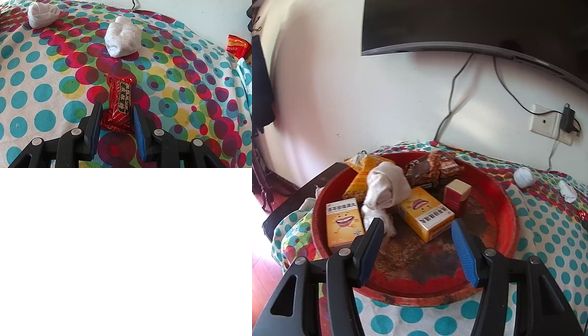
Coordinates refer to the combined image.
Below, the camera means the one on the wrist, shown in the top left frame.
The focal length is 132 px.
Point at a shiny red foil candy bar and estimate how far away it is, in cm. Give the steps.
Position in the image: (119, 100)
Opposite edges: (116, 131), (122, 78)
Span in the image = √((122 − 116)² + (131 − 78)²) = 53 px
Real span ≈ 5.0 cm
Distance from the camera = focal length × real span / span in the image = 132 × 5.0 / 53 = 12.5 cm
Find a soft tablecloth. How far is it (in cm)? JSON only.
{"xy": [17, 100], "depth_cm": 12.1}
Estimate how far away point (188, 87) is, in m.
0.157
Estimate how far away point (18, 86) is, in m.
0.132
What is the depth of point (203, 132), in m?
0.117
